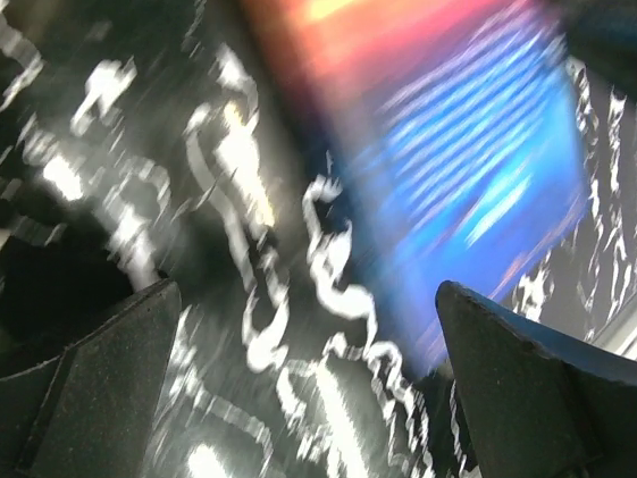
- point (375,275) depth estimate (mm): 211
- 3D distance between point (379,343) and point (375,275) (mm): 37
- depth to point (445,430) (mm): 271
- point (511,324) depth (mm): 103
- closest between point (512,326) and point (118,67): point (512,326)
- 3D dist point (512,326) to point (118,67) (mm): 131
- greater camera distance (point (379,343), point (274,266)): point (379,343)
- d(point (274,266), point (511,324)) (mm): 97
